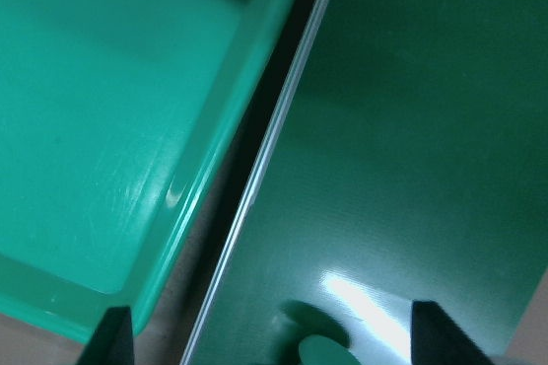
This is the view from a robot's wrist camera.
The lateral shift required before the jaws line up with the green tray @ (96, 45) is 9.0 cm left.
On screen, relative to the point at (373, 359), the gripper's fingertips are higher.
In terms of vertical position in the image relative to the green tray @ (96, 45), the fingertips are further down.
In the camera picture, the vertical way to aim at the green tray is up.
